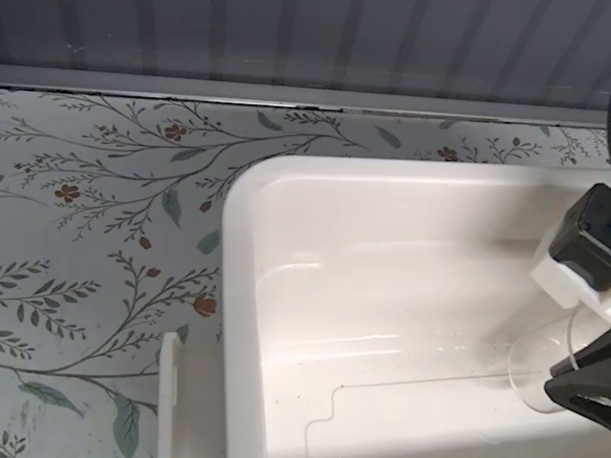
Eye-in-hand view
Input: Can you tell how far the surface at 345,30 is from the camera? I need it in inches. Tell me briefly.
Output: Somewhere near 20.5 in.
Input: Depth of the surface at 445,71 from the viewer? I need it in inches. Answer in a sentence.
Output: I'd say 22.4 in.
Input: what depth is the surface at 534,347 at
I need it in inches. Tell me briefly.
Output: 16.9 in, roughly.
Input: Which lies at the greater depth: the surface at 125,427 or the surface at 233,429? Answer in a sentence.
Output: It's the surface at 125,427.
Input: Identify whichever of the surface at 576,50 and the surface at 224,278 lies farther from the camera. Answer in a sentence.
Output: The surface at 576,50 is the farther one.
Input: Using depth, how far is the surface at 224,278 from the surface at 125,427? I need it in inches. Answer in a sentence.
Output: I'd say 7.1 in.
